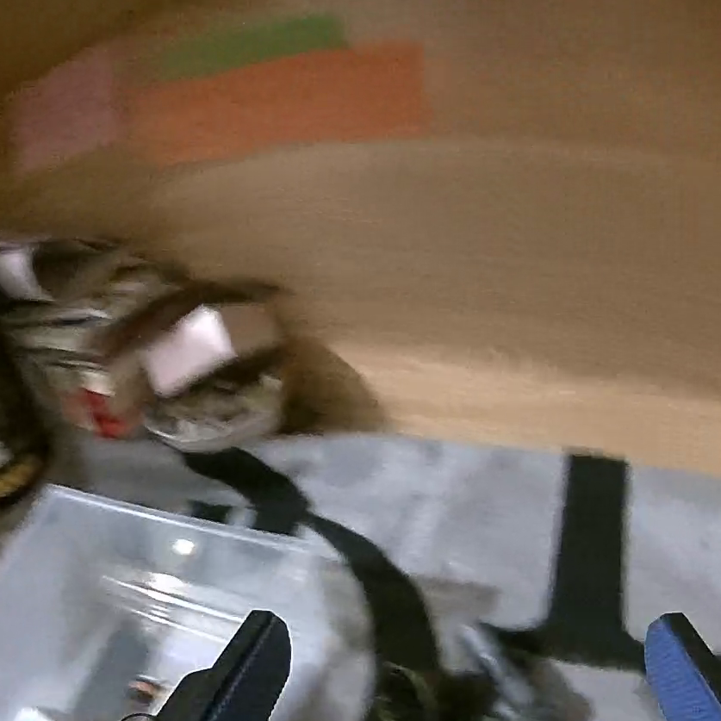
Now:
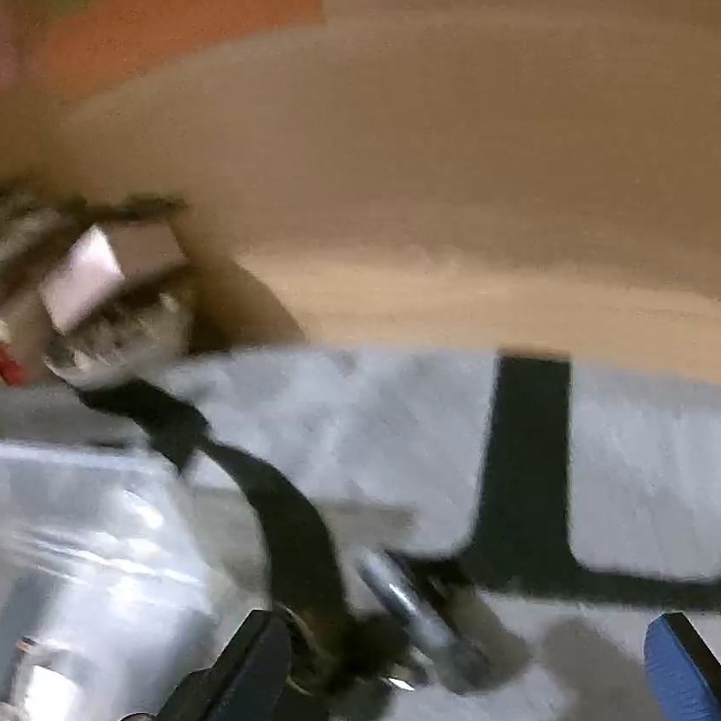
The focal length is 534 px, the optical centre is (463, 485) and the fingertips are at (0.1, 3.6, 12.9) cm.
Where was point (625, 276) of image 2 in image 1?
[675, 386]
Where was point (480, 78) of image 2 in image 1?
[563, 202]
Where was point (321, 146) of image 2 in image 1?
[419, 254]
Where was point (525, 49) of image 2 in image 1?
[604, 176]
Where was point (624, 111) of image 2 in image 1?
[683, 239]
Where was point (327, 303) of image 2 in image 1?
[413, 397]
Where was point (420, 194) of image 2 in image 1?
[504, 305]
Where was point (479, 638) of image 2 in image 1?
[554, 696]
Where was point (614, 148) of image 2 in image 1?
[673, 273]
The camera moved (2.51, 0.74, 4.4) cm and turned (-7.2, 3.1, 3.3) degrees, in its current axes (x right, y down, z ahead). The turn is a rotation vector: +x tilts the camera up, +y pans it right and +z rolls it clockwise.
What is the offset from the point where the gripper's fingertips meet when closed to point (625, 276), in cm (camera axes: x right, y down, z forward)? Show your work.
Same point in image 1: (675, 386)
Lens distortion: too large to triangulate
Estimated depth ≈ 28.5 cm
Right of the camera ≈ 9.5 cm
Down from the camera ≈ -12.3 cm
Offset = (right, down, depth) - fingertips = (9.5, -12.3, 28.5) - (0.1, 3.6, 12.9) = (9.4, -15.9, 15.6) cm
Would the fingertips close on that exact spot? no
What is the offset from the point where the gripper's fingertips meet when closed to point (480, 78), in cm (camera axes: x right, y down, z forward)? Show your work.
Same point in image 1: (563, 202)
Lens distortion: too large to triangulate
Estimated depth ≈ 21.5 cm
Right of the camera ≈ 0.9 cm
Down from the camera ≈ -20.9 cm
Offset = (right, down, depth) - fingertips = (0.9, -20.9, 21.5) - (0.1, 3.6, 12.9) = (0.8, -24.5, 8.6) cm
Would the fingertips close on that exact spot? no
